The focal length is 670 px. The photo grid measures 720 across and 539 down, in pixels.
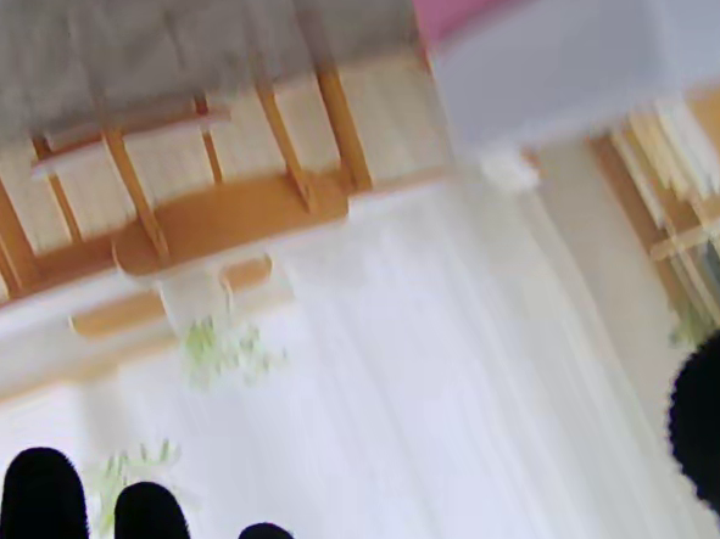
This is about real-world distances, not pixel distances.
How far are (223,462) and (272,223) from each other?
0.18 m

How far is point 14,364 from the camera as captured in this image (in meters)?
0.41

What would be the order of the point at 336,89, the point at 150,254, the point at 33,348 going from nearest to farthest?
the point at 33,348, the point at 150,254, the point at 336,89

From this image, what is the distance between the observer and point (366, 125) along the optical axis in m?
0.55

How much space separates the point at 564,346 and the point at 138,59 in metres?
0.37

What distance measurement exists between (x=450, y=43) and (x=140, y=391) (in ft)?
1.06

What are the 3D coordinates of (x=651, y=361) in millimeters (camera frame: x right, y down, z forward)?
(218, 73, 555)

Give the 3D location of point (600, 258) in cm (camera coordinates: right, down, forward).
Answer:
(18.4, -0.6, 57.3)

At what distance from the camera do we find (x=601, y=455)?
51.5 centimetres

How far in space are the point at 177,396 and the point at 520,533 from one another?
0.26 m

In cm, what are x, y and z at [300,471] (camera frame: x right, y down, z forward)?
(-4.0, 13.5, 43.6)

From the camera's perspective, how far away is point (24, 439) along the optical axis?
0.40m

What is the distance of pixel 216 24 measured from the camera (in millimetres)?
384

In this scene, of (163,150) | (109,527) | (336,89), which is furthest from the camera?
(336,89)

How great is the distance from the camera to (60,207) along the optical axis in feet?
1.48

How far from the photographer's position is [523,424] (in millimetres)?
503

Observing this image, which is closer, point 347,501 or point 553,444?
point 347,501

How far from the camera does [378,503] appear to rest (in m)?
0.45

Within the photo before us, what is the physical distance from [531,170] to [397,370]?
211mm

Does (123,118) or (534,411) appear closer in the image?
(123,118)

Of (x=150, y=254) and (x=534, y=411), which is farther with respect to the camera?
(x=534, y=411)

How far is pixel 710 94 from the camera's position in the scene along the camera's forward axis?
0.67 metres

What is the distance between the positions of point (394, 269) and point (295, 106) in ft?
0.50
